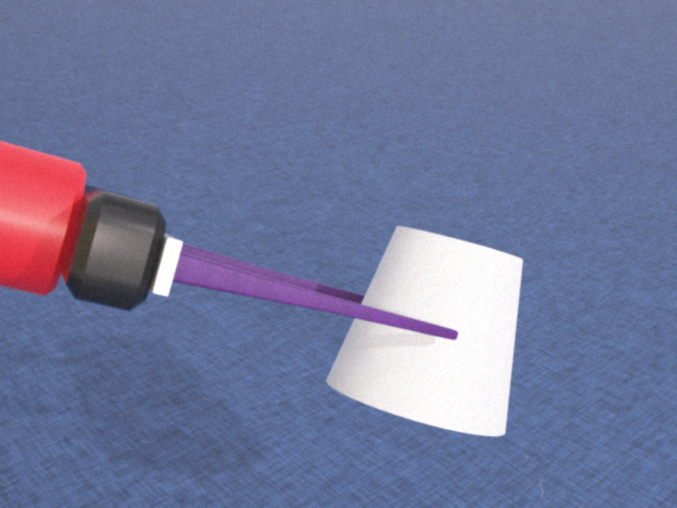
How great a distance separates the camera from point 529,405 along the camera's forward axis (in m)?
0.65

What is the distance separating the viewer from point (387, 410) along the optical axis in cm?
37.9

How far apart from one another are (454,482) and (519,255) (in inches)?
14.38

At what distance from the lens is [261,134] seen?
1202 millimetres

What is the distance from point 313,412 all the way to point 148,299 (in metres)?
0.21

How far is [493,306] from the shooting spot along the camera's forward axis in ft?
1.28

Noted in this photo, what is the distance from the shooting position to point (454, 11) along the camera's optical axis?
7.059 ft

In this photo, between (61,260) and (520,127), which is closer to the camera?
(61,260)

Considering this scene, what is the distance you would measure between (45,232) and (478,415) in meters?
0.19

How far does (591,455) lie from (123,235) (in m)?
0.40

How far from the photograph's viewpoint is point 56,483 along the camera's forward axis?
21.51 inches

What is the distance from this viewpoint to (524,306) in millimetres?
784

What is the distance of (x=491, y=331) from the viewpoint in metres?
0.39

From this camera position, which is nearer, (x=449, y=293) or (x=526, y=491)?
(x=449, y=293)

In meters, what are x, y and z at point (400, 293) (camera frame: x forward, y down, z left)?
(0.392, 0.017, -0.027)

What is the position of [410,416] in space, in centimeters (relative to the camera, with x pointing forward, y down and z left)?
(37.6, 6.9, -3.1)

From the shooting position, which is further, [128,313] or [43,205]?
[128,313]
